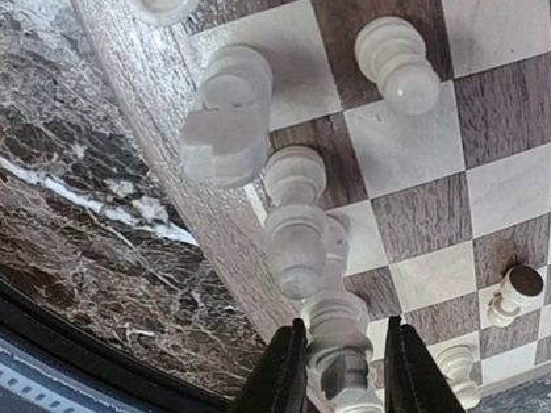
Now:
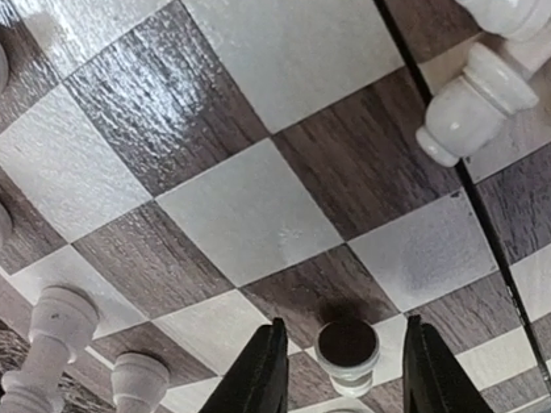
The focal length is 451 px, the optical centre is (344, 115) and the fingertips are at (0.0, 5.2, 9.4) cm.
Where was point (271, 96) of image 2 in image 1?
out of view
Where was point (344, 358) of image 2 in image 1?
[527, 290]
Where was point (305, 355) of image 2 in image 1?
[476, 294]
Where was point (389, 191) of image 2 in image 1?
out of view
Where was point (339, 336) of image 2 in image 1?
[522, 276]
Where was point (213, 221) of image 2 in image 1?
[491, 190]
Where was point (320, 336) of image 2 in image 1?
[511, 275]
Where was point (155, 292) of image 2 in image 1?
[412, 241]
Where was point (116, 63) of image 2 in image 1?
[498, 78]
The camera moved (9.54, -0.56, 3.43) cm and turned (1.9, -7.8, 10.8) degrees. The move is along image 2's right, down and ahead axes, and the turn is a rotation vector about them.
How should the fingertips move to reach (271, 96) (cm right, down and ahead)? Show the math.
Match in image 1: out of view, so can't triangulate
Depth ≈ 8.0 cm
Right of the camera = (x - centre x) * depth / focal length = (271 - 344) * 8.0 / 451 = -1.3 cm
Down from the camera = (y - centre y) * depth / focal length = (96 - 115) * 8.0 / 451 = -0.3 cm
Offset = (right, down, depth) - fingertips = (-1.3, -0.3, 8.0) - (0.0, 5.2, 9.4) = (-1.3, -5.5, -1.4) cm
Between the fingers? no
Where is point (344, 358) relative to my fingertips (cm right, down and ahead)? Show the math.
Match in image 1: (527, 290)
Lens distortion: too large to triangulate
Depth ≈ 9.7 cm
Right of the camera ≈ 0.0 cm
Down from the camera ≈ 5.8 cm
Offset = (right, down, depth) - fingertips = (0.0, 5.8, 9.7) - (0.0, 5.2, 9.4) = (0.0, 0.6, 0.3) cm
Between the fingers? yes
